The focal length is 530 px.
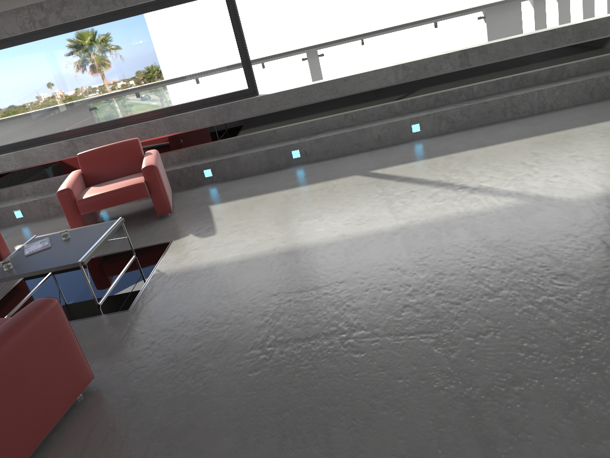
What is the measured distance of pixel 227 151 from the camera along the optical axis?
25.1 ft

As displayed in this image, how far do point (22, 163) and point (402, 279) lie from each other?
643 centimetres

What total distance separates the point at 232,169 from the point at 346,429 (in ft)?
17.3

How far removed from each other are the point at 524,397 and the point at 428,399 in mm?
447

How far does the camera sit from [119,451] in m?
2.79

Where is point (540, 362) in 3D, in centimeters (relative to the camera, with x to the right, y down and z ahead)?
(120, 68, 269)

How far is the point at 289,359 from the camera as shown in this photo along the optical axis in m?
3.20

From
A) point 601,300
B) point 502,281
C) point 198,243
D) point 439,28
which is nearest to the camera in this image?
point 601,300

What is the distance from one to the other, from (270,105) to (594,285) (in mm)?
5188

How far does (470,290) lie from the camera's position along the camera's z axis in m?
3.45

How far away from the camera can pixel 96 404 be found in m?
3.22

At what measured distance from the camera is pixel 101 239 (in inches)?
189

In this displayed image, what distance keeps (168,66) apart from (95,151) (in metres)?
1.62

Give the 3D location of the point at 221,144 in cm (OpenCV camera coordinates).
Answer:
(-120, -122, 762)

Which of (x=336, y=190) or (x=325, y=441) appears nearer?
(x=325, y=441)

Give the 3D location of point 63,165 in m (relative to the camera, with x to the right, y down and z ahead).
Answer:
(-3.56, -0.93, 7.78)

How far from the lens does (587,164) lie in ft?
16.4

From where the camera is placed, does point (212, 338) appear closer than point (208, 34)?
Yes

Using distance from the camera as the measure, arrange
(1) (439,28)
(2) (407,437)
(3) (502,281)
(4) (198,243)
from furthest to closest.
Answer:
(1) (439,28)
(4) (198,243)
(3) (502,281)
(2) (407,437)

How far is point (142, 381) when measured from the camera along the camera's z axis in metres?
3.34

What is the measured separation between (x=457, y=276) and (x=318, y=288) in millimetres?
1001

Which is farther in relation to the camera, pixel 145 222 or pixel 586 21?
pixel 586 21

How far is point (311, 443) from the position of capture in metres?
2.54
